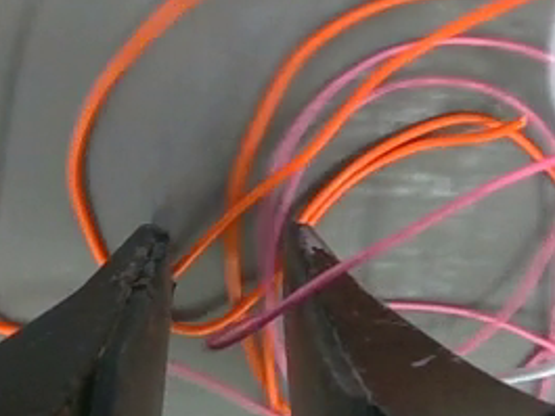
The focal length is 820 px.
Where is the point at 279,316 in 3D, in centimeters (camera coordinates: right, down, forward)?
(0.0, 2.0, 15.9)

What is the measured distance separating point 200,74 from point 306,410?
66mm

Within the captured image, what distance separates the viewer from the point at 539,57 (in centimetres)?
15.2

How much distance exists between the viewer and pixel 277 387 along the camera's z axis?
16.6cm

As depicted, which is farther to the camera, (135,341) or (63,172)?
(63,172)

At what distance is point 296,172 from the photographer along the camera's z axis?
0.15 m

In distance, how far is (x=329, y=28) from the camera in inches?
5.69

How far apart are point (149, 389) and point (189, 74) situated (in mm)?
56

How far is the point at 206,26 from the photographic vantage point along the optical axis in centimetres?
14.1

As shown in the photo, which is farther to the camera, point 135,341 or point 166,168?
point 166,168

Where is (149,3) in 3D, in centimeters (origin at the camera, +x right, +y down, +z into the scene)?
(-2.2, -3.5, 13.8)

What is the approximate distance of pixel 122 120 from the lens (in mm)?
144

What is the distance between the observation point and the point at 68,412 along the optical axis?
6.8 centimetres

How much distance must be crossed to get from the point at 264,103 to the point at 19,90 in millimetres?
43

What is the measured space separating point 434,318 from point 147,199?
6.2cm

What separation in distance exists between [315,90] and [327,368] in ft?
0.24

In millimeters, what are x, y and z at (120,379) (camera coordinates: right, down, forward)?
(-16, 18, 86)

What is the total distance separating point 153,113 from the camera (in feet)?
0.47

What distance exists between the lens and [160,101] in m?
0.14

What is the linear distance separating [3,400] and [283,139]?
0.09m
